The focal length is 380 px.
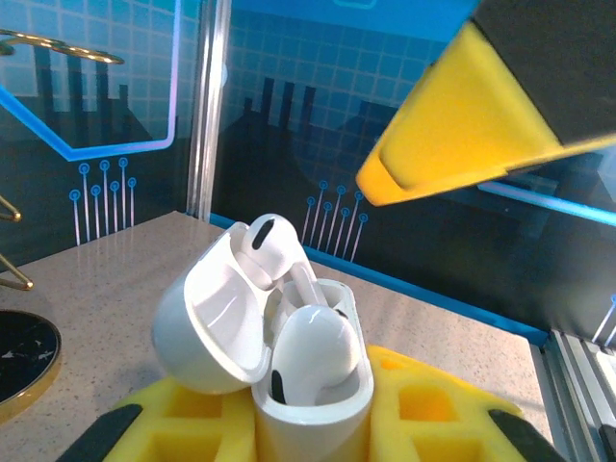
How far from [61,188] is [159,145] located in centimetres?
19.8

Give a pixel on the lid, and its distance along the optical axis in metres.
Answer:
[207,318], 0.059 metres

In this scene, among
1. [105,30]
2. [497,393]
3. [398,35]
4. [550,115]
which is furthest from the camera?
[398,35]

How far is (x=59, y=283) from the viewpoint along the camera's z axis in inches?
19.73

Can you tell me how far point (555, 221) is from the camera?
1.937ft

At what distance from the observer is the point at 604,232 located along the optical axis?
1.864 ft

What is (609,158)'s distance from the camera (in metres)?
0.54

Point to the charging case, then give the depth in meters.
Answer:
[318,404], 0.062 meters

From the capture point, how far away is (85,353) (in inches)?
15.80

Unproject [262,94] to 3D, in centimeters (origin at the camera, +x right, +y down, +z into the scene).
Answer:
(-8.8, -26.3, 72.4)

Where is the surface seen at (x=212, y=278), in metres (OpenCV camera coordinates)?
(-0.018, 0.009, 0.069)

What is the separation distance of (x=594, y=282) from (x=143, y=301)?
2.247ft

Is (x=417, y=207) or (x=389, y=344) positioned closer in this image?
(x=389, y=344)

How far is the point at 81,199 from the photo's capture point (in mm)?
585

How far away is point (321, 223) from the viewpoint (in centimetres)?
75.4

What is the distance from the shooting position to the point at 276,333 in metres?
0.07

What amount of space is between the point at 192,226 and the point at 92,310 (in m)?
0.30

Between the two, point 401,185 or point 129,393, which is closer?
point 401,185

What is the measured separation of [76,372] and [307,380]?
411 millimetres
